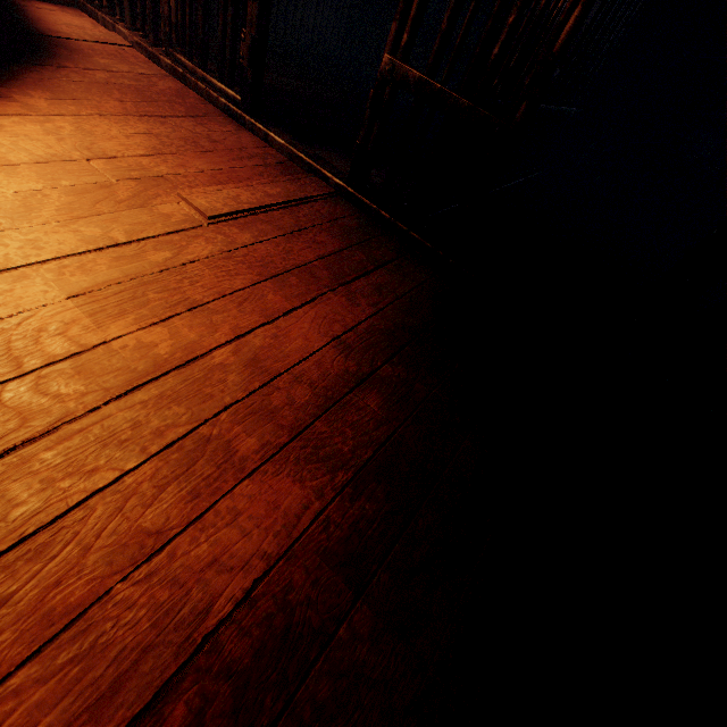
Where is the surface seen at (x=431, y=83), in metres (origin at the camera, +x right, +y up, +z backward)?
(0.38, 1.58, -2.04)

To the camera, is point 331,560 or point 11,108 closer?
point 331,560

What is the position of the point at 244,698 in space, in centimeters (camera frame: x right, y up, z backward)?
(-27, -77, -84)

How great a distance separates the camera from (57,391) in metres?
1.14

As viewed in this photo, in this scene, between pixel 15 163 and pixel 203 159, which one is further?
pixel 203 159

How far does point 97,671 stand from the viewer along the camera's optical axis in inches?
30.9

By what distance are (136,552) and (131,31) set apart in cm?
446

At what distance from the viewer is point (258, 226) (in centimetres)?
210

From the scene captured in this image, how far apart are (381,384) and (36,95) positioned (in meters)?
2.77

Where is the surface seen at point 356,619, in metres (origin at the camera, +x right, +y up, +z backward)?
(-0.02, -0.71, -1.01)

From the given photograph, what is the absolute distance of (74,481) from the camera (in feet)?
3.30

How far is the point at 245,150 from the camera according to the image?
269cm

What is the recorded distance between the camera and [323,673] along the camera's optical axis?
92 centimetres

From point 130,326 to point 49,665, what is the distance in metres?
1.02

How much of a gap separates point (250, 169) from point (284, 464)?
7.14ft

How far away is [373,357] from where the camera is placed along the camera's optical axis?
67.5 inches

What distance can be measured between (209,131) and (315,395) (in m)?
2.42

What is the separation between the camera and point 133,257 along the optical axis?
1.62 m

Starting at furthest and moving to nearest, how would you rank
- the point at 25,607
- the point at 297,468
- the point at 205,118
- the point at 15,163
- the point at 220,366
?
1. the point at 205,118
2. the point at 15,163
3. the point at 220,366
4. the point at 297,468
5. the point at 25,607

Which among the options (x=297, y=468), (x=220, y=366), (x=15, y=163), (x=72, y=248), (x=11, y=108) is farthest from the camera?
(x=11, y=108)

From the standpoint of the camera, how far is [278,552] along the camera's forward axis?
3.44ft

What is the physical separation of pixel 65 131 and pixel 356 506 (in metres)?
2.61
